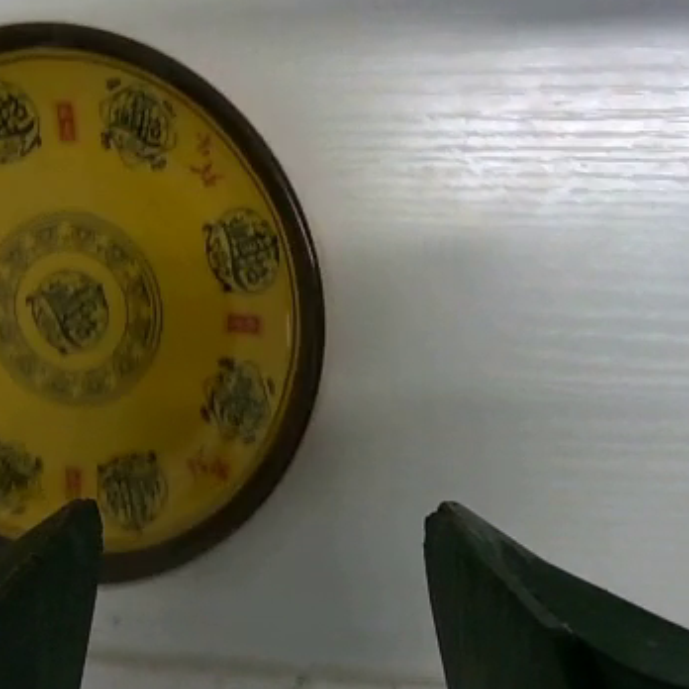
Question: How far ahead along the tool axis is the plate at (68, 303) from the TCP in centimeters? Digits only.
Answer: 8.3

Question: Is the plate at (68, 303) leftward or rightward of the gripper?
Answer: left

